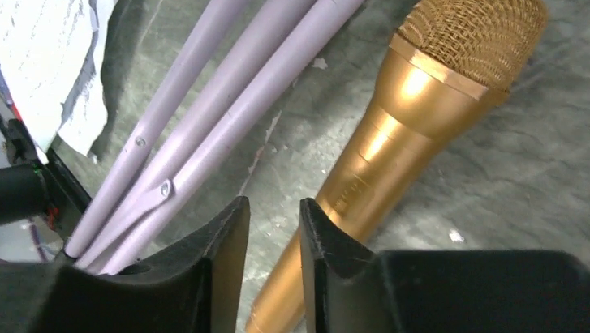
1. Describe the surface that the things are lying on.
A worn, mottled grey surface
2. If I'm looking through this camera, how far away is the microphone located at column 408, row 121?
Looks like 5.3 inches.
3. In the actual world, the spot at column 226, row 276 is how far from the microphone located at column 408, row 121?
Around 3.4 inches, point to point.
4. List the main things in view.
There is a gold microphone, some pale purple rods joined together, crumpled white paper or cloth, a dark object at the left edge, and the black gripper fingers.
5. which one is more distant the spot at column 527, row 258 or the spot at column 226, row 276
It's the spot at column 226, row 276.
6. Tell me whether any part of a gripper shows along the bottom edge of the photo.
Yes, dark gripper fingers show along the bottom edge.
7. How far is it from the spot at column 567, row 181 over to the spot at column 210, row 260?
Just about 5.7 inches.
